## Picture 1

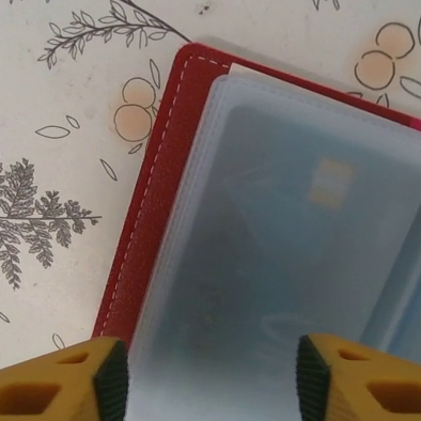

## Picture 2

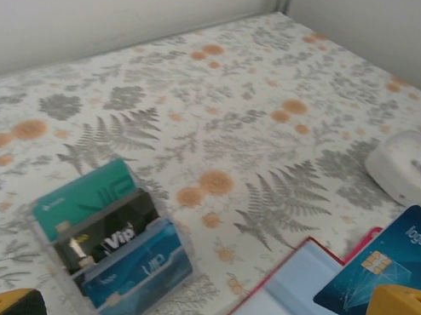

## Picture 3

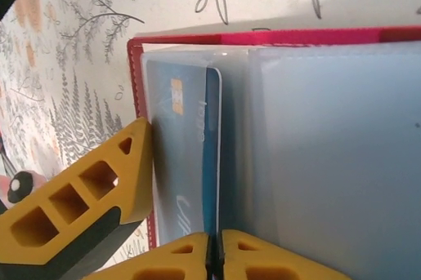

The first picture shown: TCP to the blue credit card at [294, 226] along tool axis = 20 mm
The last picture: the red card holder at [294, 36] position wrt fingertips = 18 mm right; 59 mm up; 6 mm forward
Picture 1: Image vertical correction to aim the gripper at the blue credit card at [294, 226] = up
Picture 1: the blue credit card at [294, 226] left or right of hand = right
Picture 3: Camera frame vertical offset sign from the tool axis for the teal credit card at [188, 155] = up
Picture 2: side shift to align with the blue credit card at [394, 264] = 76 mm right
